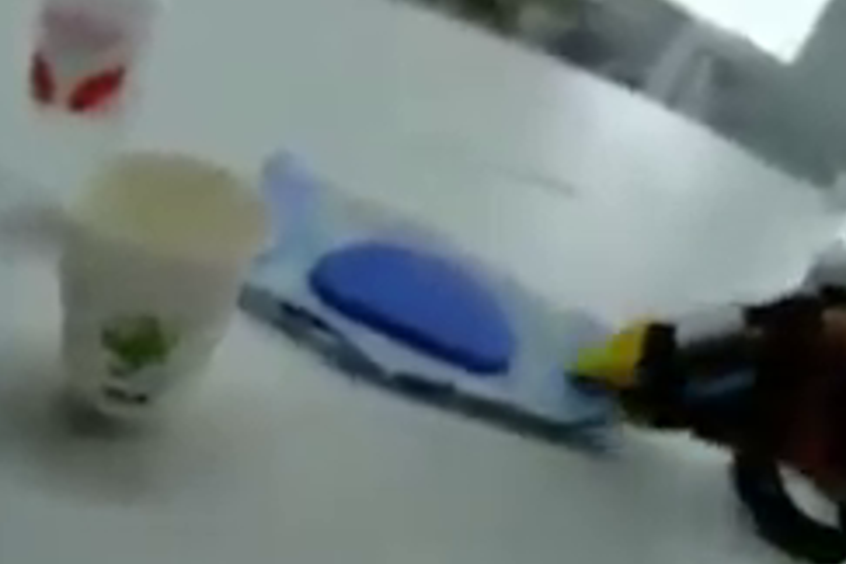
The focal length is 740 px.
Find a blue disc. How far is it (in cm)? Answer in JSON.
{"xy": [398, 290], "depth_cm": 37.6}
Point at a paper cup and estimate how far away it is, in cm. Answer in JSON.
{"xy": [165, 210], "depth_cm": 25.3}
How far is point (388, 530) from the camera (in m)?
0.269
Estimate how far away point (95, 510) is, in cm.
22.1
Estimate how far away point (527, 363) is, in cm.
38.1
